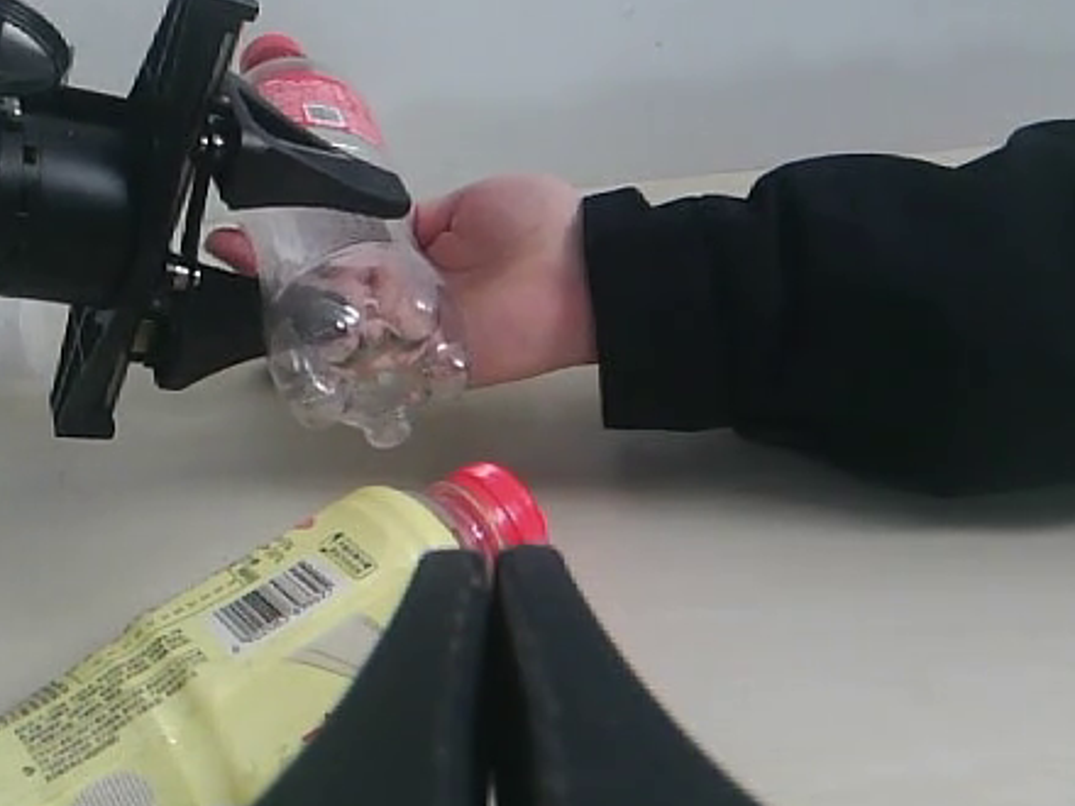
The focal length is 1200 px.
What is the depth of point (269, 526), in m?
0.457
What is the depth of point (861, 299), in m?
0.373
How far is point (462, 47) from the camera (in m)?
0.667
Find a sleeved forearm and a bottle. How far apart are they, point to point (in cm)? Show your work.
Sleeved forearm: at (1029, 313), depth ~ 35.9 cm
Bottle: at (362, 313), depth ~ 36.4 cm
Offset in the image plane ~ 19.8 cm
Depth offset = 36.4 - 35.9 = 0.5 cm
Distance = sqrt(offset in the image plane**2 + depth offset**2) = sqrt(19.8**2 + 0.5**2) = 19.8 cm
